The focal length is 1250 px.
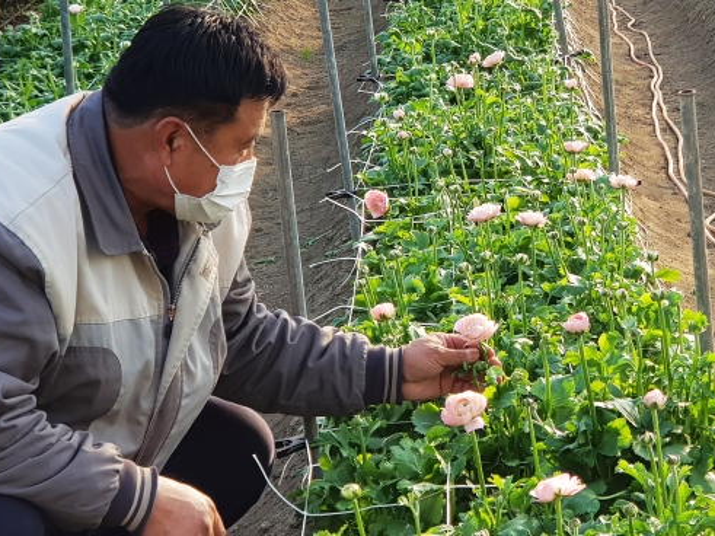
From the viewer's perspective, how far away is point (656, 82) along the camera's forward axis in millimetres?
8472

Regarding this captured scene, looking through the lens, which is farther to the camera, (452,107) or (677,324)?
(452,107)

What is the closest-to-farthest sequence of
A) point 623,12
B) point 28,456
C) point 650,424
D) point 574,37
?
1. point 28,456
2. point 650,424
3. point 574,37
4. point 623,12

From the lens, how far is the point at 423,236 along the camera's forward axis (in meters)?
4.09

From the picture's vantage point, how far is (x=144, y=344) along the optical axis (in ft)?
8.32

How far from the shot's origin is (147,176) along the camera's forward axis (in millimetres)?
2493

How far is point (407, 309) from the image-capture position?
11.6ft

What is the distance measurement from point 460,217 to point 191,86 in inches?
70.4

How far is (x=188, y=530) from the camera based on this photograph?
7.81 ft

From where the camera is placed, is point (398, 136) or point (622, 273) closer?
point (622, 273)

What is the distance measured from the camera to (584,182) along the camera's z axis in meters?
4.35

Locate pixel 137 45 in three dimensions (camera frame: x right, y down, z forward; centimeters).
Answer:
(-43, -43, 243)

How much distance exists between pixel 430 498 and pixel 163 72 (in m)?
1.04

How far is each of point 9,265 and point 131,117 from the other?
40 centimetres

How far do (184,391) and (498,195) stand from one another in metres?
2.02

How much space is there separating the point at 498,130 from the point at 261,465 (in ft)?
7.70

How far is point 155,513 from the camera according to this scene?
2378mm

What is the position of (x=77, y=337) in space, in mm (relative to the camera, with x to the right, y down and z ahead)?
(-547, 135, 2441)

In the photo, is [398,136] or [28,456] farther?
[398,136]

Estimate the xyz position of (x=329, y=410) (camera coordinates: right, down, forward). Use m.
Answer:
(-0.06, 0.33, 2.93)

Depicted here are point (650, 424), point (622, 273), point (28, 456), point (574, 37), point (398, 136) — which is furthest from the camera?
point (574, 37)

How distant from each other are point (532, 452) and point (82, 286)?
1080 mm

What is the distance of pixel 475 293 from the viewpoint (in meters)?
3.57
